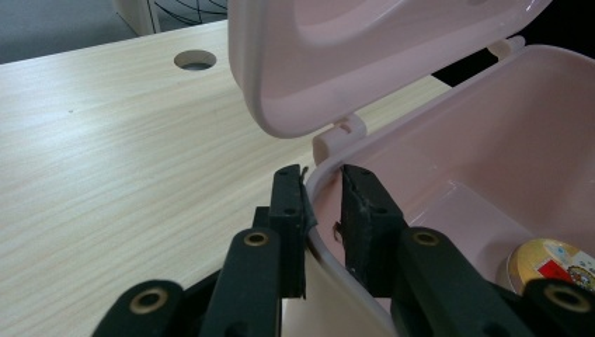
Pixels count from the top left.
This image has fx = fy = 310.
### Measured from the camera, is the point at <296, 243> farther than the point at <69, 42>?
no

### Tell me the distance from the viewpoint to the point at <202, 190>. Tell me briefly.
Looks like 24.1 centimetres.

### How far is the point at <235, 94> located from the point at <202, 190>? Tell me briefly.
About 13.4 centimetres, straight-line.

